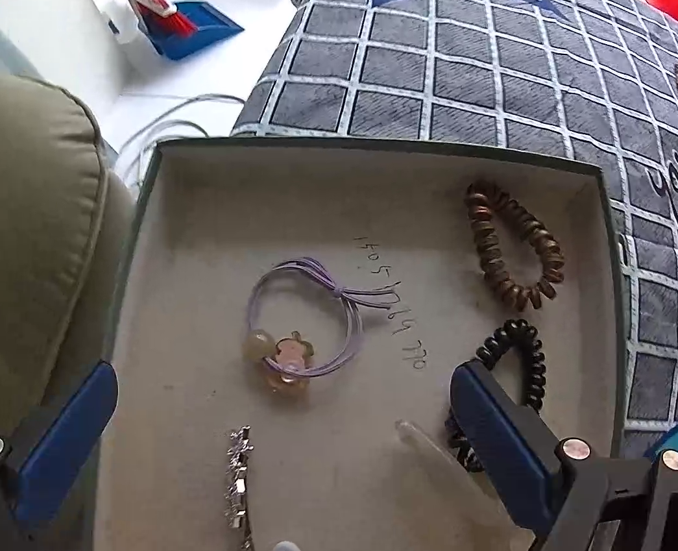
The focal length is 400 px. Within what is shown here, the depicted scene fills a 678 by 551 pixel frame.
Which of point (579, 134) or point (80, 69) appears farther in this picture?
point (80, 69)

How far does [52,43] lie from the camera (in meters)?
0.595

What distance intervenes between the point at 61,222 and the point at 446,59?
1.088ft

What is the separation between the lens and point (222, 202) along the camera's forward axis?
18.3 cm

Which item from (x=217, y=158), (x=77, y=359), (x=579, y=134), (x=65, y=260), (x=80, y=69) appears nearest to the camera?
(x=217, y=158)

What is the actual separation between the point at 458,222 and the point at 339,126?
0.262ft

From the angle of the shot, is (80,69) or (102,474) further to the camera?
(80,69)

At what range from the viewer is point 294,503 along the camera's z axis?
14.9 centimetres

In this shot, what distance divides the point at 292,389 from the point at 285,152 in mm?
101

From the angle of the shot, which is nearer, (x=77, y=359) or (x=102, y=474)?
(x=102, y=474)

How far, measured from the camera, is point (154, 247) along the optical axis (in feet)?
0.550

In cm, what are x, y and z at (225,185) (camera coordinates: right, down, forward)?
(-5.3, -4.2, 18.0)

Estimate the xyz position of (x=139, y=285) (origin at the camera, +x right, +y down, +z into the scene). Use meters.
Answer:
(-0.086, 0.006, 0.158)

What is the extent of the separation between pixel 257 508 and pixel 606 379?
15.8 centimetres

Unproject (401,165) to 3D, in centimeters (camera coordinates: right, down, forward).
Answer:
(2.8, -4.7, 16.8)

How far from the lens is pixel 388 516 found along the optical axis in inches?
5.79

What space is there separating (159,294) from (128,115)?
96.6 centimetres

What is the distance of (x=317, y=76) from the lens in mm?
213

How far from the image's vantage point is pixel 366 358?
0.166 m

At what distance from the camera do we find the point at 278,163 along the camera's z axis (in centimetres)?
17.1

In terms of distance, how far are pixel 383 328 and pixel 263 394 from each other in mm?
58

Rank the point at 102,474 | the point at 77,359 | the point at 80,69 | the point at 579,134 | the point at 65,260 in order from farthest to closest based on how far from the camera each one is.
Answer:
the point at 80,69 → the point at 77,359 → the point at 65,260 → the point at 579,134 → the point at 102,474

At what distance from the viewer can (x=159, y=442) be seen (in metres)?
0.156
